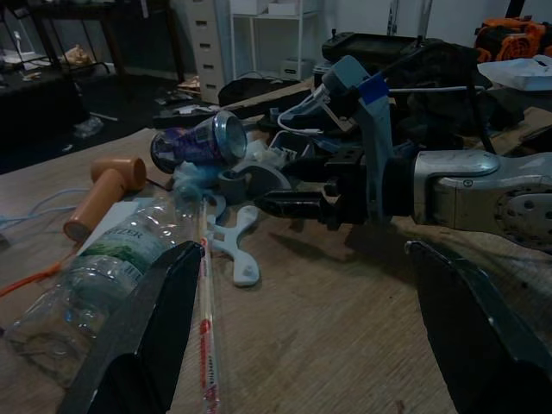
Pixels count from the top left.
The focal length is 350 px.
Depth of the point at (383,187) from the viewer?
Roughly 10.9 inches.
the camera and the point at (257,363) more than 5 inches apart?
Yes
What's the range from the camera to the point at (468,185)?
Around 9.5 inches.
Taking 18 inches as the threshold, is the point at (321,337) beyond it from the camera?
No
What depth does the camera see the point at (309,245) at?
That's 12.9 inches.
